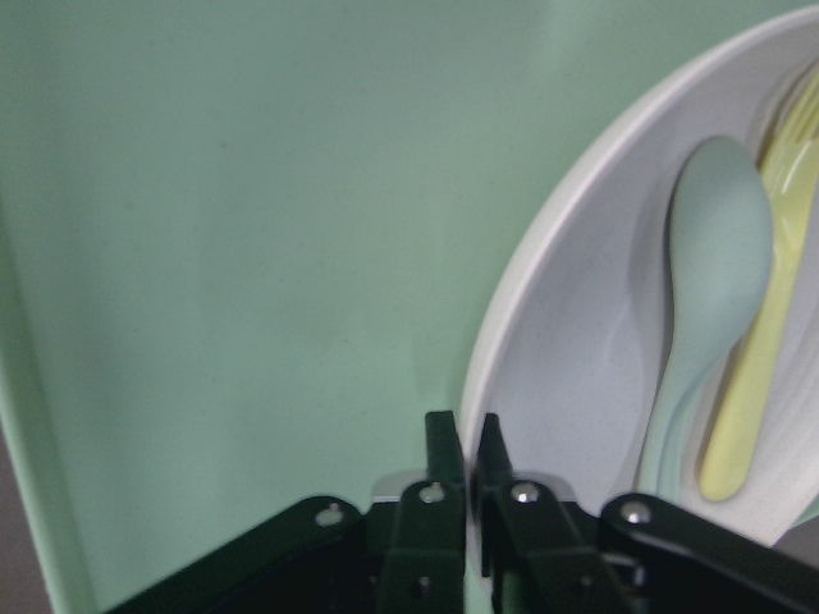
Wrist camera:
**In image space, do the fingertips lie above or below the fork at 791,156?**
below

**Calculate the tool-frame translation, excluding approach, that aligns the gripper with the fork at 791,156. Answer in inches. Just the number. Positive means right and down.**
+3.8, -3.0

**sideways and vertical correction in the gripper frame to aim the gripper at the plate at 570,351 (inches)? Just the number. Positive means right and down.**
+1.2, -0.9

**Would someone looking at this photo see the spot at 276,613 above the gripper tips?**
no

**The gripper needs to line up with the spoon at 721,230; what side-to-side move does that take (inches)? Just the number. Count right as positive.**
+2.9

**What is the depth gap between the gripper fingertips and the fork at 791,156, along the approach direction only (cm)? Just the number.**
3.6

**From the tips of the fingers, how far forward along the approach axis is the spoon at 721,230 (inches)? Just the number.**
1.0

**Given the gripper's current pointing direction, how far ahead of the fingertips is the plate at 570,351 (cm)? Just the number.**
2.0

